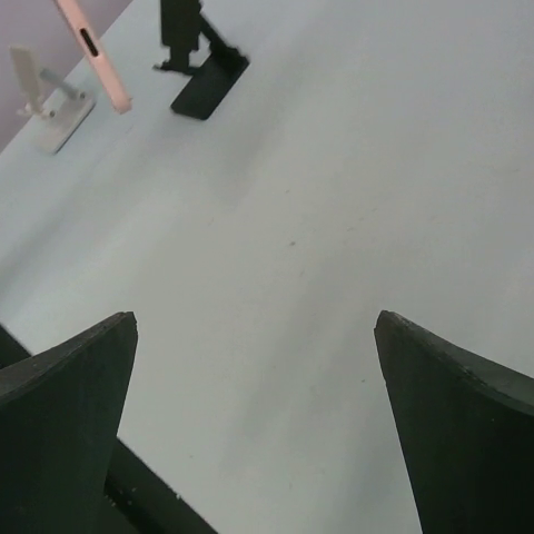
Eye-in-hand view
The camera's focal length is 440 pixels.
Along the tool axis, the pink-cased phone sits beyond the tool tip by 8.6 inches.
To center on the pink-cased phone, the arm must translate left.
